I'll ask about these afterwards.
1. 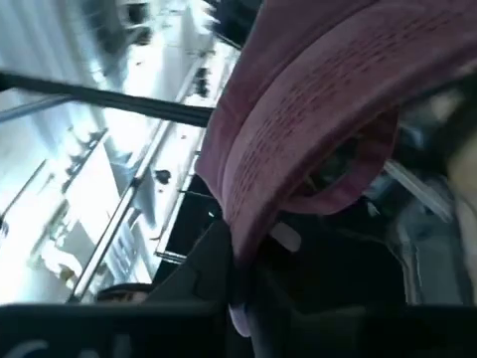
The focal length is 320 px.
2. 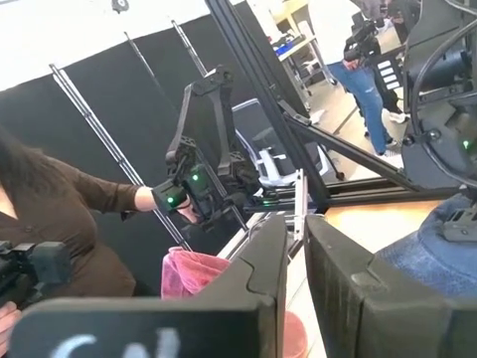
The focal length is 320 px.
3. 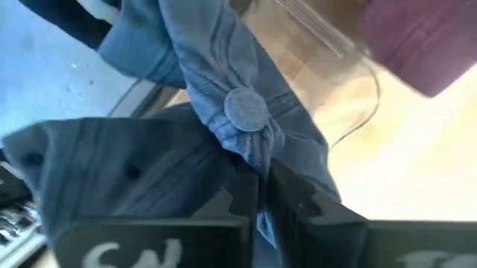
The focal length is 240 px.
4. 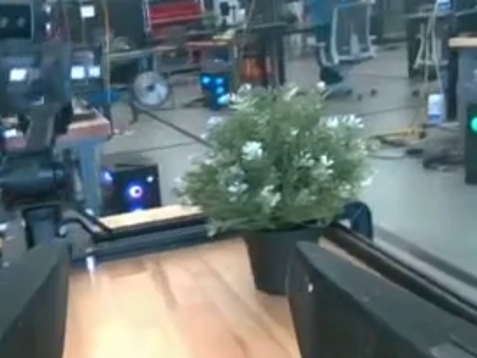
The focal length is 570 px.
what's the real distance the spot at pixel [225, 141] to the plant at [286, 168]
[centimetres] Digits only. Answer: 6.8
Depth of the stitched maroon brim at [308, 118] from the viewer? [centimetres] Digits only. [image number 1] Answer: 7.7
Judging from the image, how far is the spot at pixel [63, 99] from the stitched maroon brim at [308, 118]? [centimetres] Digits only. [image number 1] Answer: 75.9
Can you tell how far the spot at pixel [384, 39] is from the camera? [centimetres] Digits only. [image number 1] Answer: 7.0
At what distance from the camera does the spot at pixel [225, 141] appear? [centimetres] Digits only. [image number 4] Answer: 58.1
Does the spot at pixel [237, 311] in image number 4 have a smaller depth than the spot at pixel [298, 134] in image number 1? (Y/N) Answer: N
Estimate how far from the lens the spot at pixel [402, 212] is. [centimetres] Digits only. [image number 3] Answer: 29.8
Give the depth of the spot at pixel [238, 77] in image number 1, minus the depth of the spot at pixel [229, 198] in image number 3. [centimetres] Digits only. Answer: 3.2
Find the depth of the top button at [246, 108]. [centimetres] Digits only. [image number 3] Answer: 10.8
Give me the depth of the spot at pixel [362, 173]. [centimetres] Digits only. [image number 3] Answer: 29.7
